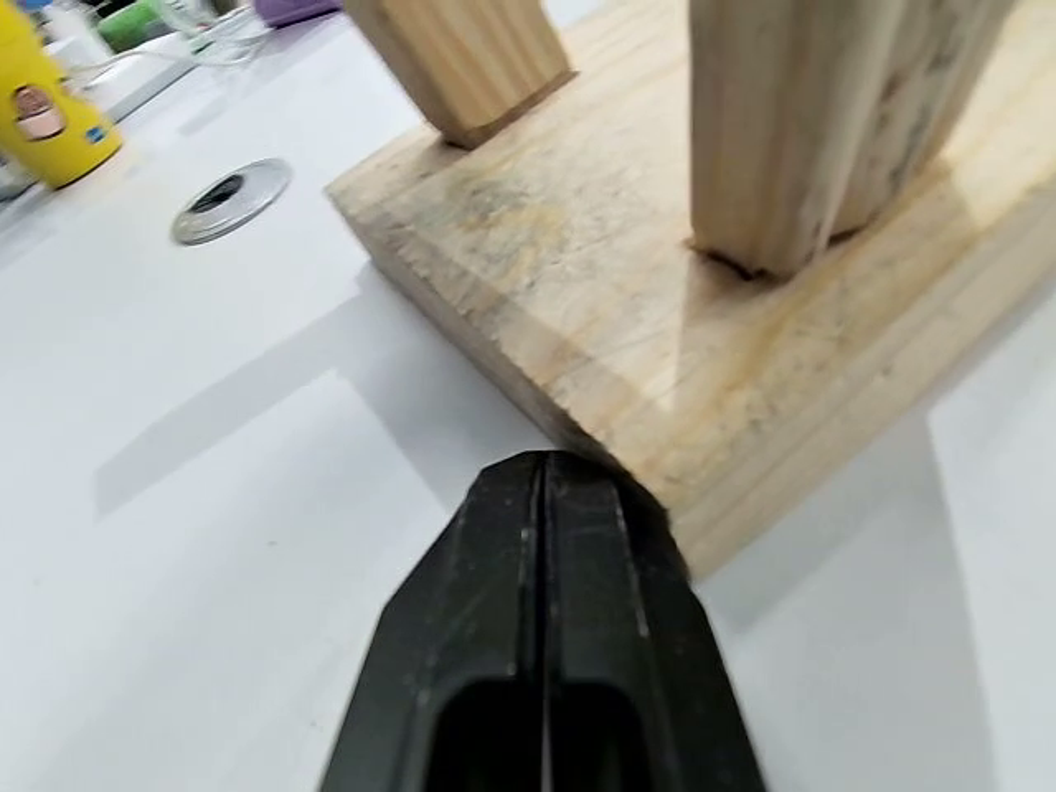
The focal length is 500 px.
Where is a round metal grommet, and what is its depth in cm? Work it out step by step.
Pixel: (231, 200)
Endpoints: (175, 239), (286, 165)
Size in pixels = sqrt((286 - 175)^2 + (239 - 165)^2) = 133 px
Real size ≈ 6.0 cm
Depth = focal length * real size / size in pixels = 500 * 6.0 / 133 = 22.6 cm
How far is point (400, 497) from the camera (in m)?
0.109
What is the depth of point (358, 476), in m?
0.116
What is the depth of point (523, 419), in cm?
10.8
